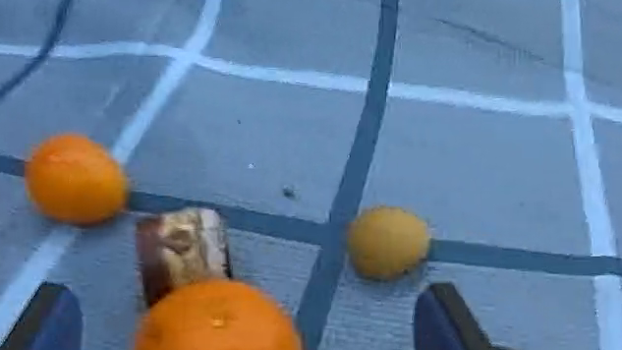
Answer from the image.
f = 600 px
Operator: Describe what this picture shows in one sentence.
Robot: Two orange fruit-like objects, a smaller dull yellow one and a brown and whitish chunk sit on a blue-grey surface crossed by light and dark lines, with gripper fingers at the bottom edge.
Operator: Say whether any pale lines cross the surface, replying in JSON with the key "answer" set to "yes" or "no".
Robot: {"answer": "yes"}
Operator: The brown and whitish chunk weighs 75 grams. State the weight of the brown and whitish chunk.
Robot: 75 grams
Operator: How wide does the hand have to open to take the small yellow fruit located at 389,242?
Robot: 2.9 cm.
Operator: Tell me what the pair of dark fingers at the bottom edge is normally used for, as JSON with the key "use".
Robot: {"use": "gripping and picking up objects"}
